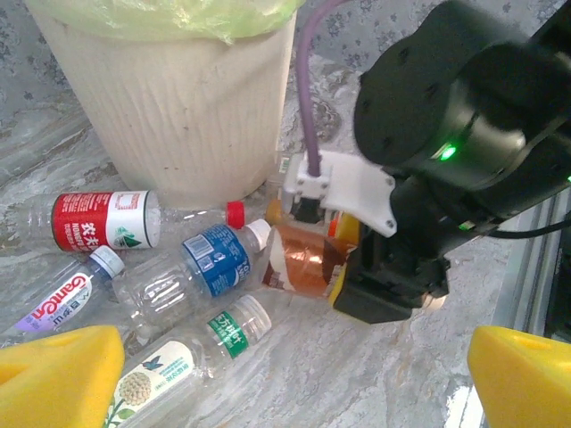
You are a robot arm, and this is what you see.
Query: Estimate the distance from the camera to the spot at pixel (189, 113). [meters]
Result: Approx. 0.311 m
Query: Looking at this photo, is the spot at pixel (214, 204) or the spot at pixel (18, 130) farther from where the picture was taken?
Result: The spot at pixel (18, 130)
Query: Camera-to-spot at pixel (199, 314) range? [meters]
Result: Approx. 0.356 m
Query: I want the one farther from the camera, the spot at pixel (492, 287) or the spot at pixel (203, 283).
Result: The spot at pixel (492, 287)
